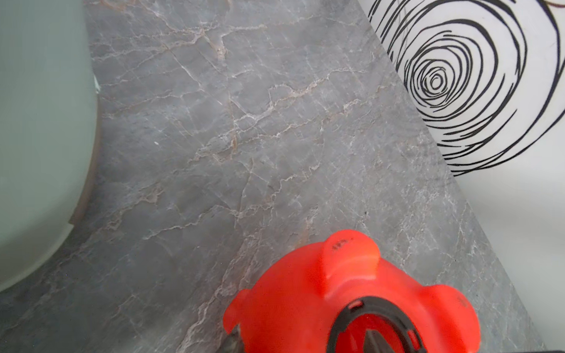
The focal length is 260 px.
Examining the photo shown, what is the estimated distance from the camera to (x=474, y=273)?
11.88 inches

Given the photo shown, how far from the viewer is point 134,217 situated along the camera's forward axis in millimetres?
156

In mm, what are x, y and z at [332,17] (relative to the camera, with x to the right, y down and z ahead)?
(67, -192, 345)

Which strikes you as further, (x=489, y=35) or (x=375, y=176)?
(x=489, y=35)

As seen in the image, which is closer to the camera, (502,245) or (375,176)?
(375,176)

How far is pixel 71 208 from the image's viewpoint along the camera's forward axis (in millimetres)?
122

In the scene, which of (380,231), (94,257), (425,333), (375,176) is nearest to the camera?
(425,333)

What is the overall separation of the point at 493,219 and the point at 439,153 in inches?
5.87

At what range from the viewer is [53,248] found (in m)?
0.118

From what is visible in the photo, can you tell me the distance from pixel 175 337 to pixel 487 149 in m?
0.450

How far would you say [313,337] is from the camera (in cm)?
8.4

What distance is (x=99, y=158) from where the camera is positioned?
15.9 centimetres

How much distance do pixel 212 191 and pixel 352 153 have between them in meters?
0.154

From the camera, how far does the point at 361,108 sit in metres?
0.305

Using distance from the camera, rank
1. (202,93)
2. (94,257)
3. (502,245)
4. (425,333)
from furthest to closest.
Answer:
1. (502,245)
2. (202,93)
3. (94,257)
4. (425,333)

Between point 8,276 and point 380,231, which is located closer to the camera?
point 8,276

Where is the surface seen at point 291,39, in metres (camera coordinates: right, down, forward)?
(0.011, -0.136, 0.287)

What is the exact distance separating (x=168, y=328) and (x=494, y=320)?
36.5 cm

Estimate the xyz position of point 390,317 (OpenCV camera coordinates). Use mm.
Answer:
(43, 52, 95)

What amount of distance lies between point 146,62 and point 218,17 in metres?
0.085

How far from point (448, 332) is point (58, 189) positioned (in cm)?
16.4

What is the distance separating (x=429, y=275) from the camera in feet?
0.851

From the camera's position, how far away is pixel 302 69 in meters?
0.278
